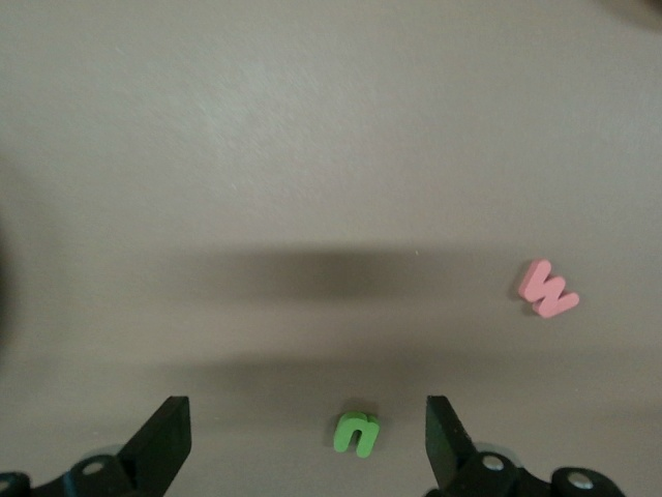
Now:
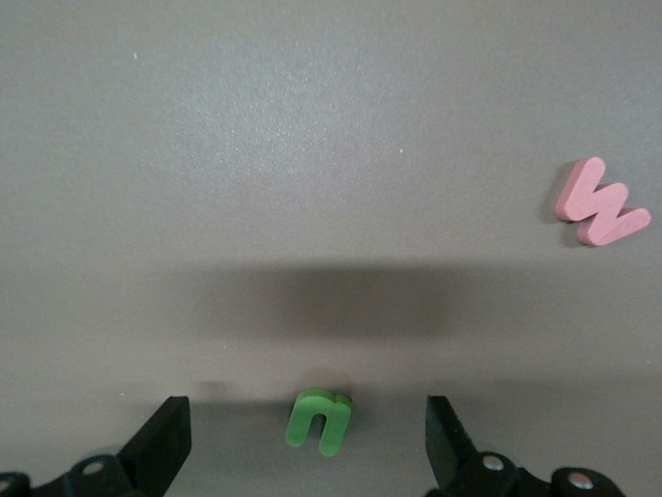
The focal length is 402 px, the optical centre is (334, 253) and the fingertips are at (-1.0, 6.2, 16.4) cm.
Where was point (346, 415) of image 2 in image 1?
[376, 430]
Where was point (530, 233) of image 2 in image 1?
[502, 306]
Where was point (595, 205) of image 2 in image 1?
[544, 291]
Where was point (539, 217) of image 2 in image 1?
[508, 296]
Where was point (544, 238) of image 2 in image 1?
[511, 310]
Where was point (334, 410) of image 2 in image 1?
[367, 427]
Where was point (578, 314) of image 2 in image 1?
[532, 359]
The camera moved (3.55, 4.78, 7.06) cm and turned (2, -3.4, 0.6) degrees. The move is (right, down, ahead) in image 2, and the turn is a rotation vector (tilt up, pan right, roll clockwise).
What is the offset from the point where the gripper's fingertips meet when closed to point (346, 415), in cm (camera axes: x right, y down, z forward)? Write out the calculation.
In image 1: (376, 430)
Lens distortion: small
Without the rotation = (376, 430) rotated by (-2, 3.4, -0.6) degrees = (403, 448)
Disparity in x = 403 - 346 = 57 px
Pixels from centre = 403 - 334 = 69 px
Depth = (focal length * move right - pixels from centre * move ahead) / disparity = (402 * 3.55 - 69 * 7.06) / 57 = (1427.1 - 487.14) / 57 = 939.96 / 57 = 16.5 cm
Right of the camera = (x - centre x) * depth / focal length = (346 - 334) * 16.5 / 402 = 0.5 cm
Down from the camera = (y - centre y) * depth / focal length = (415 - 253) * 16.5 / 402 = 6.6 cm
From the fingertips = (right, down, depth) - fingertips = (0.5, 6.6, 16.5) - (-1.0, 6.2, 16.4) = (1.5, 0.4, 0.1) cm
Is that point where the fingertips would close? yes
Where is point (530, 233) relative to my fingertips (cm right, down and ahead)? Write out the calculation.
In image 1: (502, 306)
Lens distortion: small
Without the rotation = (502, 306) rotated by (-2, 3.4, -0.6) degrees = (532, 320)
Disparity in y = 320 - 233 = 87 px
Pixels from centre = 320 - 253 = 67 px
Depth = (focal length * move down - pixels from centre * move ahead) / disparity = (402 * 4.78 - 67 * 7.06) / 87 = (1921.56 - 473.02) / 87 = 1448.54 / 87 = 16.6 cm
Right of the camera = (x - centre x) * depth / focal length = (530 - 334) * 16.6 / 402 = 8.1 cm
Down from the camera = (y - centre y) * depth / focal length = (233 - 253) * 16.6 / 402 = -0.8 cm
From the fingertips = (right, down, depth) - fingertips = (8.1, -0.8, 16.6) - (-1.0, 6.2, 16.4) = (9.1, -7.0, 0.2) cm
Is that point where the fingertips would close? no
